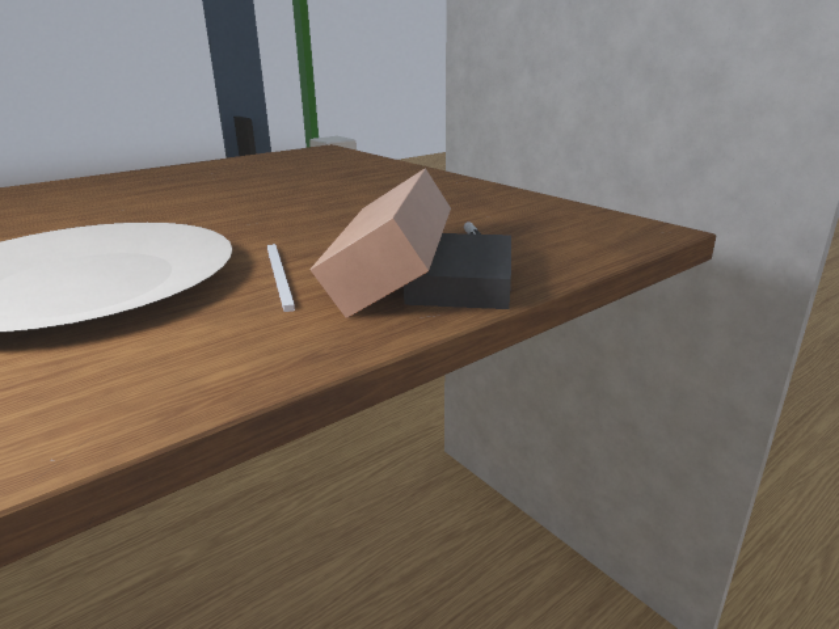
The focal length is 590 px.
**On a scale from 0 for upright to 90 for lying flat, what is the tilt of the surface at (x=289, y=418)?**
0 deg

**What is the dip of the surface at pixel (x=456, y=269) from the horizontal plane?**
0 deg

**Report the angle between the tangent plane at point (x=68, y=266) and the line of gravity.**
90 deg

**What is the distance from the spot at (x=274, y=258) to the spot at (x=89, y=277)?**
16.0 cm

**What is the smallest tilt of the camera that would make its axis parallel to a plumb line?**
65 deg

